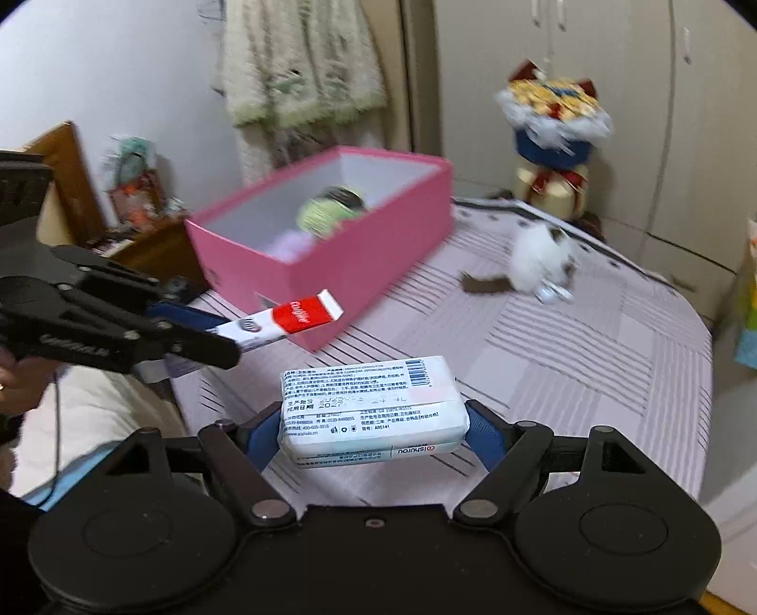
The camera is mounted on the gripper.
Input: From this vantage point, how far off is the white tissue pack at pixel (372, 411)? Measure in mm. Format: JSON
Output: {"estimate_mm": 129}
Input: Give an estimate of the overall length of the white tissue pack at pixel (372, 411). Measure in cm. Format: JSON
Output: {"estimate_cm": 7.0}
